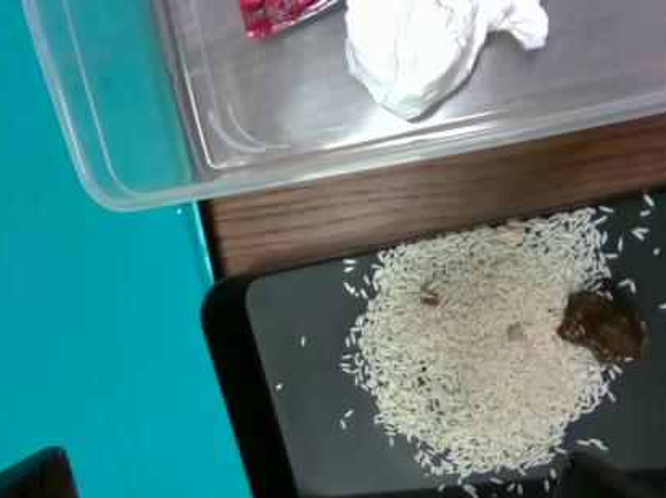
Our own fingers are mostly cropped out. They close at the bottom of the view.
Before approaching the white tissue, how far must I move horizontally and vertically to be lined up? Give it in metres.
Answer: 0.042 m right / 0.074 m up
If the gripper moves 0.39 m in the direction it points, is it still short of the white tissue, or not?
Answer: no
